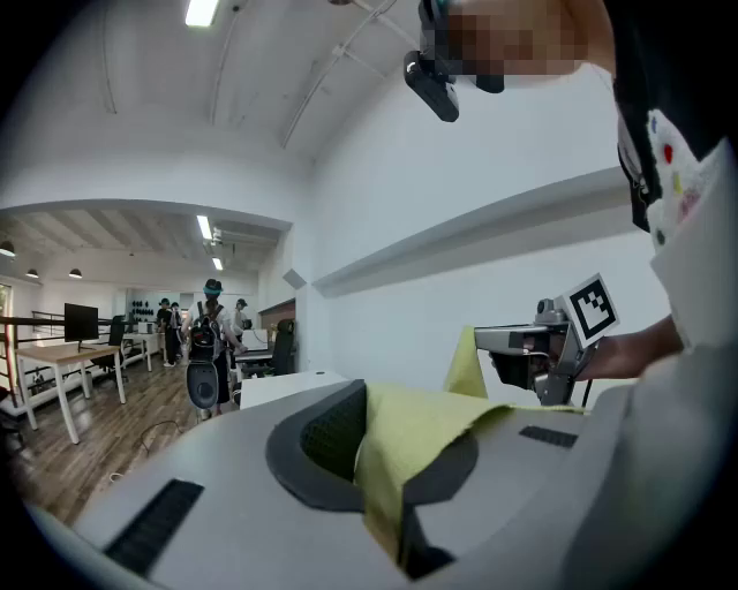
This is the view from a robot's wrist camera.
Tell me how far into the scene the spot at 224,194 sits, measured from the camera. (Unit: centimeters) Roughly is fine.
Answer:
120 centimeters, roughly.
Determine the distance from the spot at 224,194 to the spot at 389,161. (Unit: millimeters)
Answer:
Approximately 1470 millimeters.
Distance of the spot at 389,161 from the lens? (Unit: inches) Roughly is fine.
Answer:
36 inches from the camera.
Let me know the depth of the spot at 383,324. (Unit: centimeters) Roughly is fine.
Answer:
108 centimeters.
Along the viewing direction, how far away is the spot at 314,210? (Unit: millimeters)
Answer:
Its depth is about 1735 millimeters.
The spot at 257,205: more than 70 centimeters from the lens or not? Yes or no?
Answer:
yes
